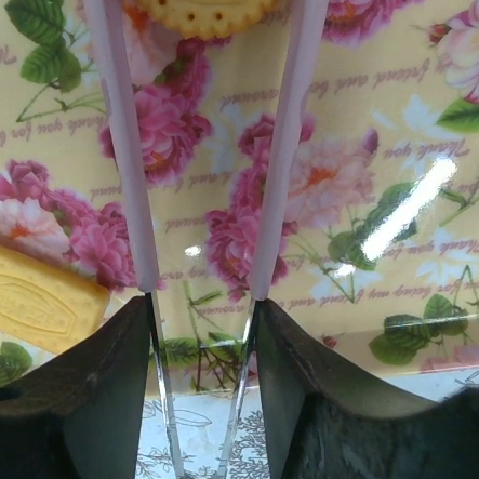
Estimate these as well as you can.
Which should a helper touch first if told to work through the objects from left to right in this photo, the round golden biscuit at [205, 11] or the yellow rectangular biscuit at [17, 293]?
The yellow rectangular biscuit
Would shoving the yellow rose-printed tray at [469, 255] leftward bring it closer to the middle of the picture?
Yes
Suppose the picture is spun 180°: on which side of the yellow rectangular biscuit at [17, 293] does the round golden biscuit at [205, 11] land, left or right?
Left
